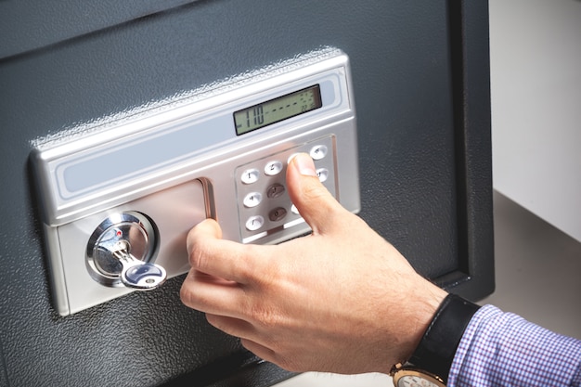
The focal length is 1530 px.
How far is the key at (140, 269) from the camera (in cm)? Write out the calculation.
Edges: (111, 248), (161, 284)
Real span ≈ 3.0 cm
Apparent span = √((161 - 111)² + (284 - 248)²) = 62 px
Depth = focal length · real span / apparent span = 1530 · 3.0 / 62 = 74.0 cm
